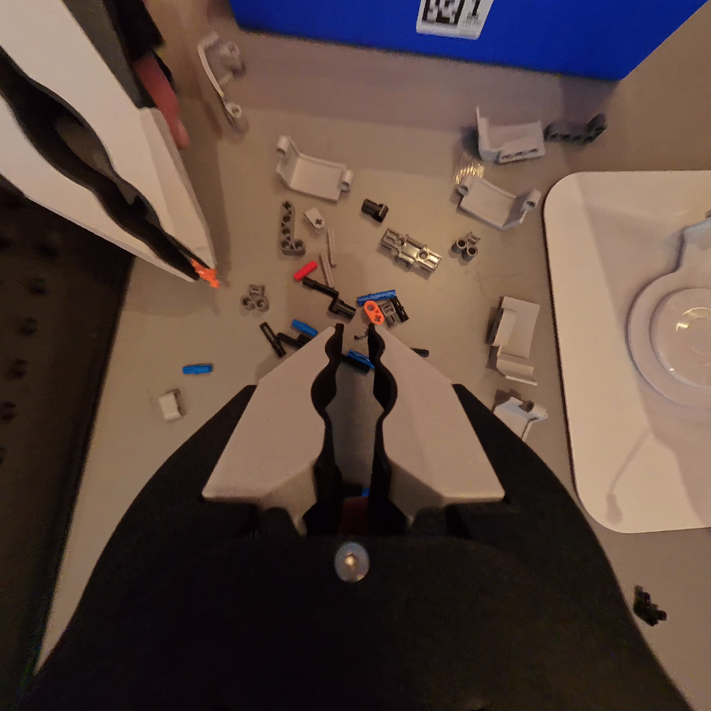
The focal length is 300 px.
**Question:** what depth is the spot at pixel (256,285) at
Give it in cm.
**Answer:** 18.3 cm or so.

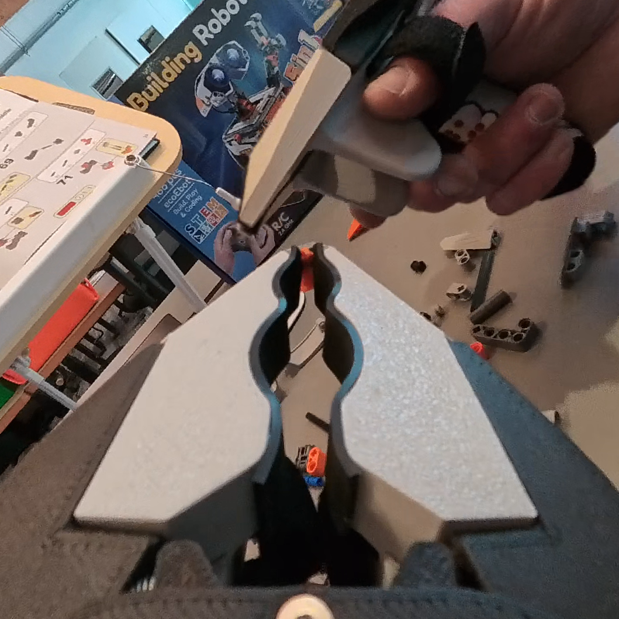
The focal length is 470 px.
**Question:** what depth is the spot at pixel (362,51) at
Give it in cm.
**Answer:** 16.2 cm or so.

